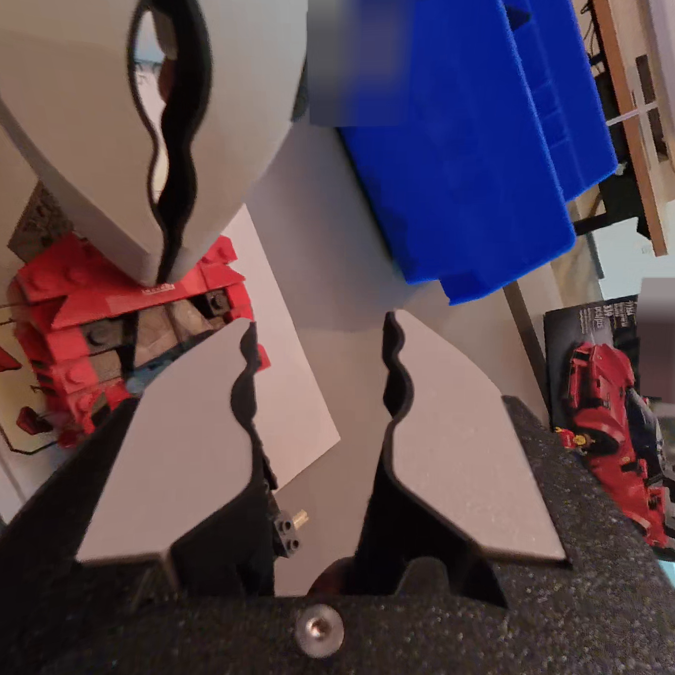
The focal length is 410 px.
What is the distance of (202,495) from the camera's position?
6.9 centimetres

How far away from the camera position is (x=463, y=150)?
0.707 ft

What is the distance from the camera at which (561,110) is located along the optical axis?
0.349 metres

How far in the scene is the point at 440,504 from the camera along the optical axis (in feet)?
0.223

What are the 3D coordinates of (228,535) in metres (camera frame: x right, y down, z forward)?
(-0.019, 0.034, 0.068)

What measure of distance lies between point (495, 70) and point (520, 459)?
186 mm

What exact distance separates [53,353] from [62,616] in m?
0.072

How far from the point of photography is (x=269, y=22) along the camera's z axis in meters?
0.084

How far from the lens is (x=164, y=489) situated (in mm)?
70

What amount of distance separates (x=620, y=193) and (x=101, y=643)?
1.831 metres

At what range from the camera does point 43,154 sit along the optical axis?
76mm

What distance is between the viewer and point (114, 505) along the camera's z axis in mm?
67

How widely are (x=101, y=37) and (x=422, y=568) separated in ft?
0.328

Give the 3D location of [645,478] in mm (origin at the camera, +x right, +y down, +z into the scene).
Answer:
(294, 137, 393)

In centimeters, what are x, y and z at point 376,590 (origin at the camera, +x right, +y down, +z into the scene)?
(1.7, 11.6, 18.1)

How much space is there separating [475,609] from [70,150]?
0.102m

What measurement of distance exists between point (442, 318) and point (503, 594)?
0.276m

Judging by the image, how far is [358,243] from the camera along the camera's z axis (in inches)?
10.11
